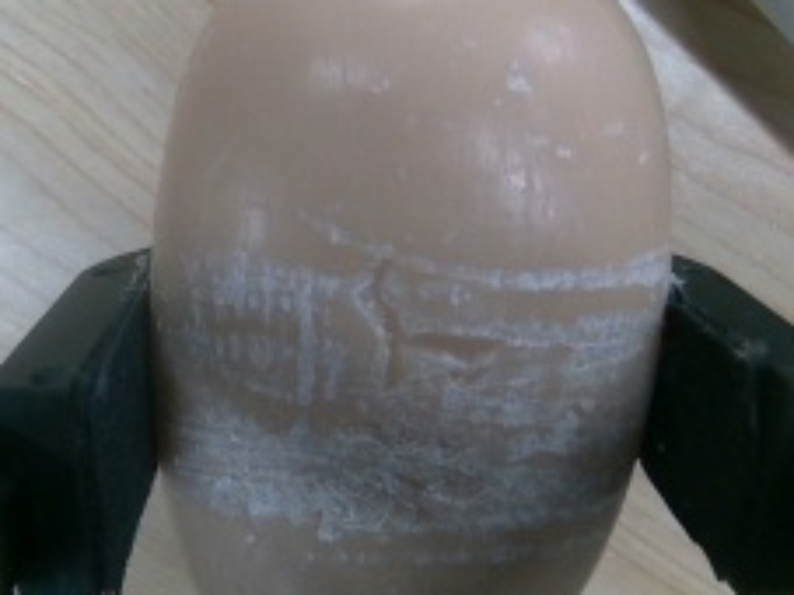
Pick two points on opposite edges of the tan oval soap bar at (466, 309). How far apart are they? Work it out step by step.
True span ~ 5.2 cm
Edge pixels: (155, 309), (659, 309)
Span in the image = 659 - 155 = 504 px
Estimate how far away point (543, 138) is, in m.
0.068
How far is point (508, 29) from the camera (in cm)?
6.8
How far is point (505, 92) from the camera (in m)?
0.067
